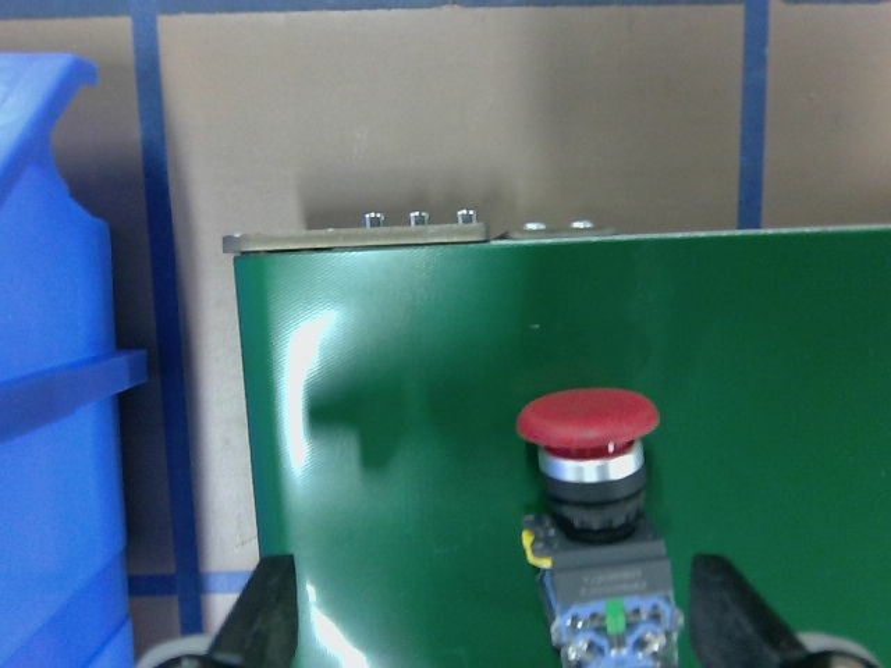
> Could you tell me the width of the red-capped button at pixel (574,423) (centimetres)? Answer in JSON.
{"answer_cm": 2.1}
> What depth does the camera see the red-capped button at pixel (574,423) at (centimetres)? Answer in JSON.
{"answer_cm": 19.3}
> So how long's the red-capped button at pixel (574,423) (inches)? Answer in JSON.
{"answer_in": 1.7}
